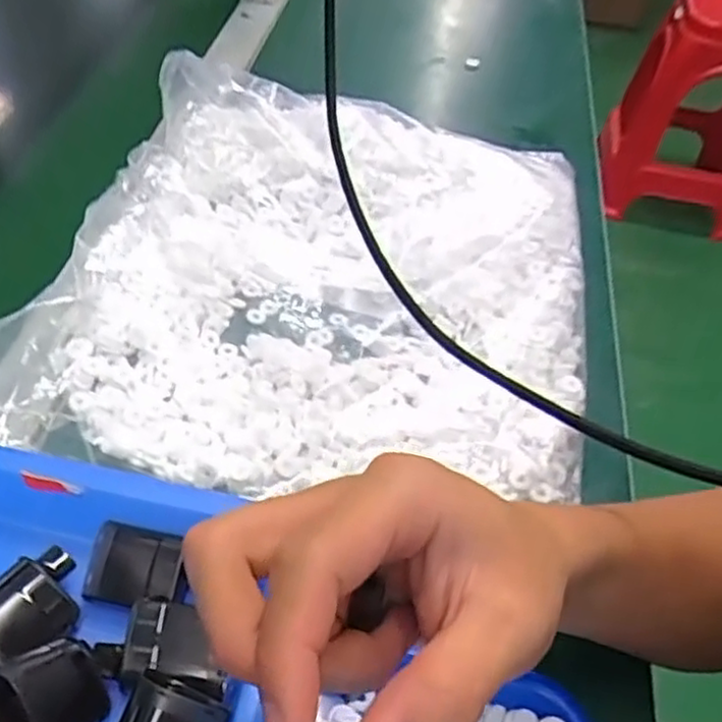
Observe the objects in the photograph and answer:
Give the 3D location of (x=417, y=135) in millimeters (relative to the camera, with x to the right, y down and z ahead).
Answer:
(41, -173, 614)

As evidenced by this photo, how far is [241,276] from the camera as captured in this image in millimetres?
521

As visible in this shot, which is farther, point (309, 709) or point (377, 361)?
point (377, 361)

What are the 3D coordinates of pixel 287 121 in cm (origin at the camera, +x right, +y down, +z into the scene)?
(-6.1, -18.5, 60.6)

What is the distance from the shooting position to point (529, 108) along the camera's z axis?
1052 millimetres

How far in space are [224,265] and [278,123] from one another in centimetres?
14.5

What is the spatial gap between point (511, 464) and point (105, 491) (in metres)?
0.225

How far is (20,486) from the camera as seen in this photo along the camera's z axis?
12.54 inches

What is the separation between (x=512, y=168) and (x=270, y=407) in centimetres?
30.1

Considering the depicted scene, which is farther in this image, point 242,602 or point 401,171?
point 401,171

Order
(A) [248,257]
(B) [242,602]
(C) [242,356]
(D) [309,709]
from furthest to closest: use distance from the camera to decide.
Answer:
(A) [248,257], (C) [242,356], (B) [242,602], (D) [309,709]

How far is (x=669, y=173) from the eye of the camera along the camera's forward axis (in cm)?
208.6

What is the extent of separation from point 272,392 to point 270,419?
0.021m

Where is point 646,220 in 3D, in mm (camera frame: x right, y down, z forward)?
(755, -360, 2114)

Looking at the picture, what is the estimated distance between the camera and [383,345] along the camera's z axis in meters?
0.495

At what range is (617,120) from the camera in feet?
6.959

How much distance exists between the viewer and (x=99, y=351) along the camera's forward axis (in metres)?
0.444

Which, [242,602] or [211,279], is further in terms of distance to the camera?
[211,279]

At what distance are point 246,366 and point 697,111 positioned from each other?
7.427ft

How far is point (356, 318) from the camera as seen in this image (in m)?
0.514

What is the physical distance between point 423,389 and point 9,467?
9.63 inches

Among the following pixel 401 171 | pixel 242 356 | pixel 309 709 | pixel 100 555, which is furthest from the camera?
pixel 401 171

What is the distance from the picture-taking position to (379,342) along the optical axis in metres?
0.495
